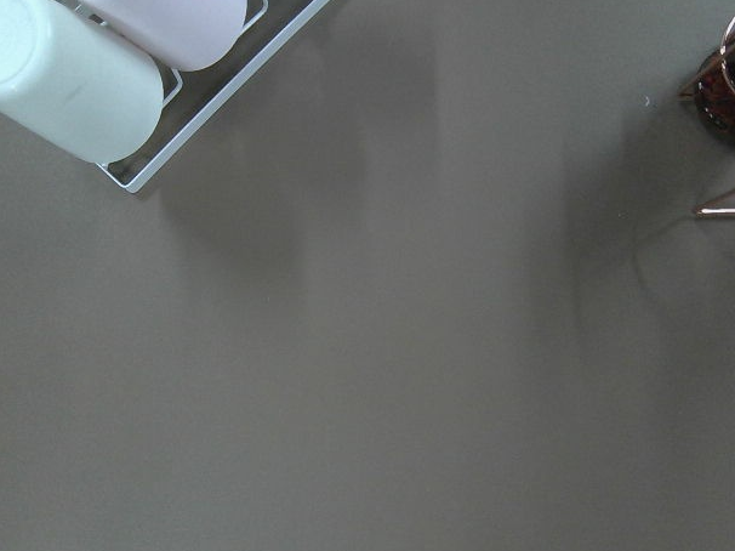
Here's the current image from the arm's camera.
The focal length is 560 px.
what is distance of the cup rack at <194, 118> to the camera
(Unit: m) 0.413 m
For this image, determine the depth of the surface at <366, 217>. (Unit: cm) 40.7 cm
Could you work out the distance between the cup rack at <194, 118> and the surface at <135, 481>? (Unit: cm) 25.9 cm
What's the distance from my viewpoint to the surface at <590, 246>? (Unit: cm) 40.2 cm
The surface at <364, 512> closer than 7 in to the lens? nope
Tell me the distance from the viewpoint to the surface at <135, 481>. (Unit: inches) 15.1 in
